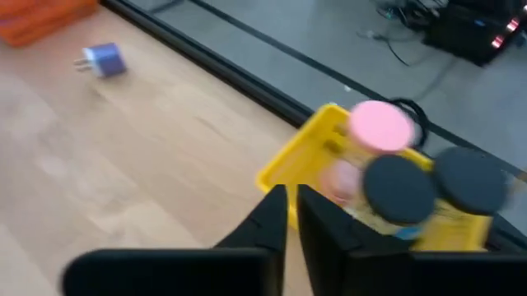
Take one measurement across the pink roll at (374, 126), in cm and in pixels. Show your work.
Actual span ≈ 4.7 cm
Endpoints: (349, 126), (414, 126)
Span in the image = 414 - 349 = 65 px
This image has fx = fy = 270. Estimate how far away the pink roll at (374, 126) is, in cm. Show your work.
Depth = focal length * actual span / span in the image = 270 * 4.7 / 65 = 19.5 cm
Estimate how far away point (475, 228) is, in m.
0.19
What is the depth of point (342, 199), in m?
0.23
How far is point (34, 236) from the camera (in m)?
0.22
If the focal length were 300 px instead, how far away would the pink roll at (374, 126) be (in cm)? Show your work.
Depth = focal length * actual span / span in the image = 300 * 4.7 / 65 = 21.7 cm
